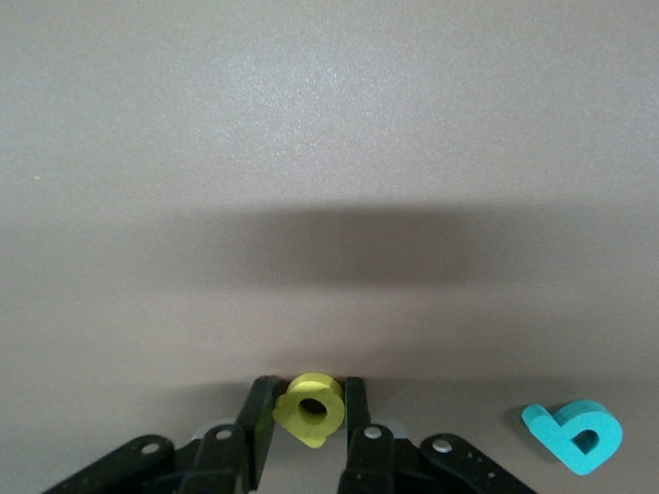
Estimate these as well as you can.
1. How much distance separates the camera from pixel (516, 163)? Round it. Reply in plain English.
Around 14 cm.
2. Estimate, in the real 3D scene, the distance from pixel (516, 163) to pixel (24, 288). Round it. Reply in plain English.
~19 cm
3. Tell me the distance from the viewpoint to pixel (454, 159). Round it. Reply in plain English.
I'd say 14 cm.
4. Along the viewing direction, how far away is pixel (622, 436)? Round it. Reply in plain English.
Roughly 15 cm from the viewpoint.
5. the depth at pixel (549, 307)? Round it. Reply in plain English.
About 15 cm.
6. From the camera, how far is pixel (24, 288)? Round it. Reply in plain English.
The camera is 15 cm from pixel (24, 288).
